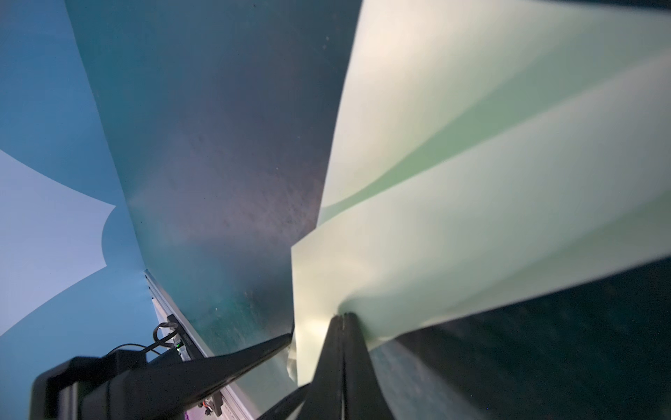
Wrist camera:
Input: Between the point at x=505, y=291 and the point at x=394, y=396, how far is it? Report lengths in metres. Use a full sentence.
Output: distance from the point at x=394, y=396 to the point at x=505, y=291 is roughly 0.072 m
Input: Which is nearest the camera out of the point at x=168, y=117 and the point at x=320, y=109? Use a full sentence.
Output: Between the point at x=168, y=117 and the point at x=320, y=109, the one that comes first in depth is the point at x=320, y=109.
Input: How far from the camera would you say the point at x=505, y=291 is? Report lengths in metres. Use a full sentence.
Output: From where the picture was taken, the point at x=505, y=291 is about 0.063 m away.
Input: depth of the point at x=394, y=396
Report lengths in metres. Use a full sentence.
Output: The camera sees the point at x=394, y=396 at a depth of 0.101 m.
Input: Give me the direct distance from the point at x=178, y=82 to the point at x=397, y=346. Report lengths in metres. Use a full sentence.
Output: The point at x=178, y=82 and the point at x=397, y=346 sit about 0.211 m from each other.
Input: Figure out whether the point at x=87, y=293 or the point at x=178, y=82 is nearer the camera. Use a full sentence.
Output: When the point at x=178, y=82 and the point at x=87, y=293 are compared by distance to the camera, the closer is the point at x=178, y=82.
